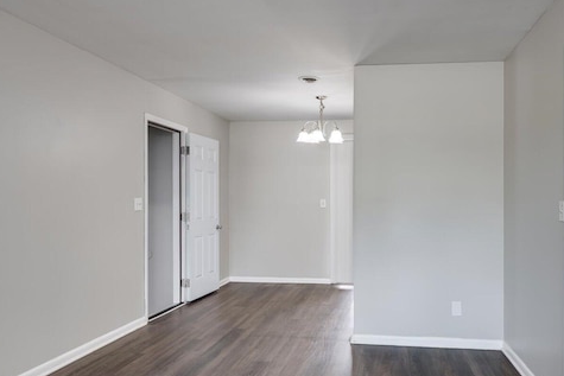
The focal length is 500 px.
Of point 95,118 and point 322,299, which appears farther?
point 322,299

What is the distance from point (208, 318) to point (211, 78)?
2.33 metres

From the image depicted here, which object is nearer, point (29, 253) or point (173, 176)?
point (29, 253)

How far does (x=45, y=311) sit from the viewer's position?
3332 millimetres

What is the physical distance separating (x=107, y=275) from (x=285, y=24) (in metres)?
2.41

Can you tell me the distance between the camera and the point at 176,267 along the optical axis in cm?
559

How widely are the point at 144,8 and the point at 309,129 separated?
4185mm

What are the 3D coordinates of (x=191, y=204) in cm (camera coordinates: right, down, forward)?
(-102, 19, 568)

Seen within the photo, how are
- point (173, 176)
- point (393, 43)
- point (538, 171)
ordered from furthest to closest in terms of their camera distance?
point (173, 176) > point (393, 43) > point (538, 171)

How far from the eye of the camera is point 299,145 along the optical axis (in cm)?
700

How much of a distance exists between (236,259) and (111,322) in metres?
3.09

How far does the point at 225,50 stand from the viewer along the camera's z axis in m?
3.81

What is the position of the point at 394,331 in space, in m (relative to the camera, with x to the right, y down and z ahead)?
(0.92, 1.18, 4.06)

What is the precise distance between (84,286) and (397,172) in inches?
102

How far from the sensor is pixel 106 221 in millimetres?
4037

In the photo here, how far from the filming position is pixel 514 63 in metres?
3.64

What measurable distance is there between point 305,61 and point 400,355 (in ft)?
7.99

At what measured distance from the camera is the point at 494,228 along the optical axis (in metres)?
3.93

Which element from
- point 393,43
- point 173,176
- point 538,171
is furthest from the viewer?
point 173,176

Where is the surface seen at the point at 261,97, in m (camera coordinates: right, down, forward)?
(-0.22, -0.99, 5.51)

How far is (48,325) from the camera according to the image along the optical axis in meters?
3.35

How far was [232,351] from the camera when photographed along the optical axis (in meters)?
3.86

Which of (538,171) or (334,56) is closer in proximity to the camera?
(538,171)
